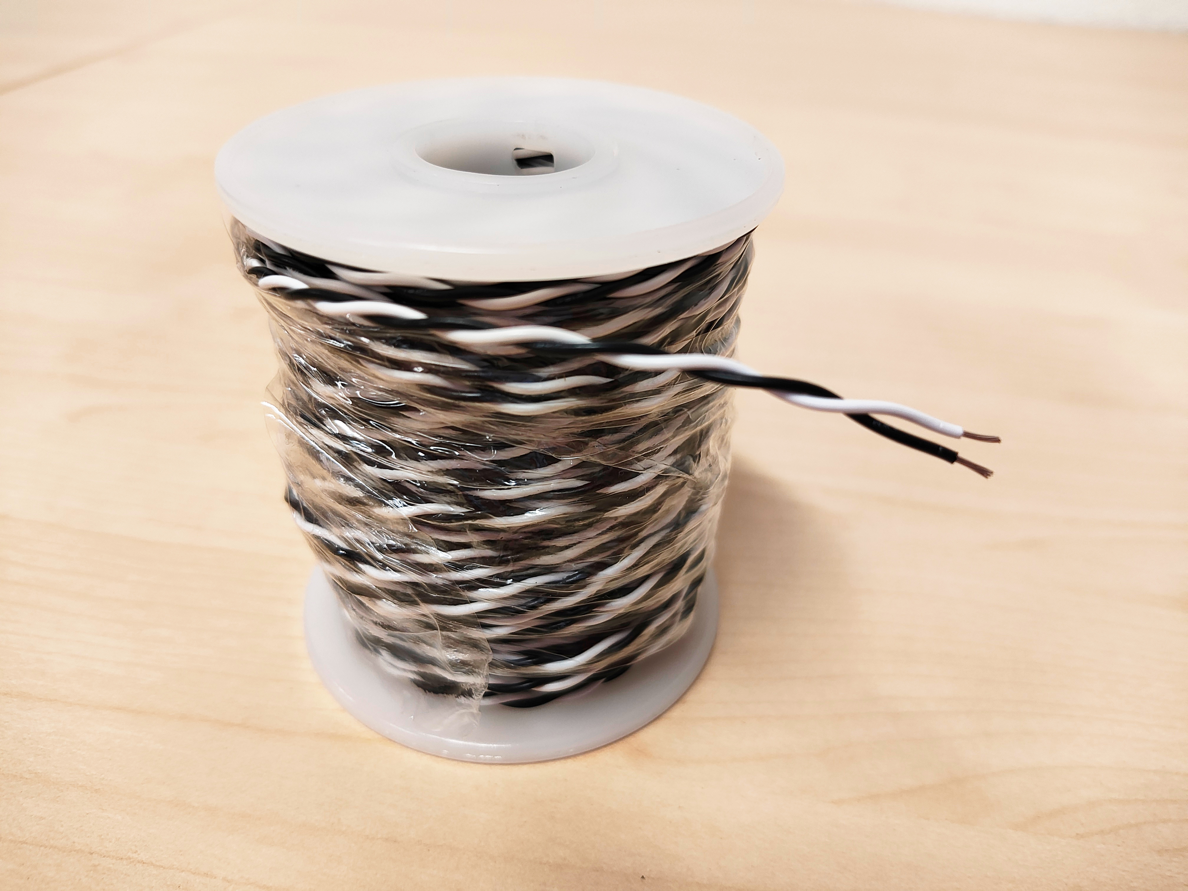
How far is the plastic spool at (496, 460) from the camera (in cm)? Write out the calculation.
Edge pixels: (496, 77), (496, 762)
True size ~ 10.5 cm
Apparent size = 762 - 77 = 685 px
Focal length ~ 860 px
Depth = focal length * true size / apparent size = 860 * 10.5 / 685 = 13.2 cm
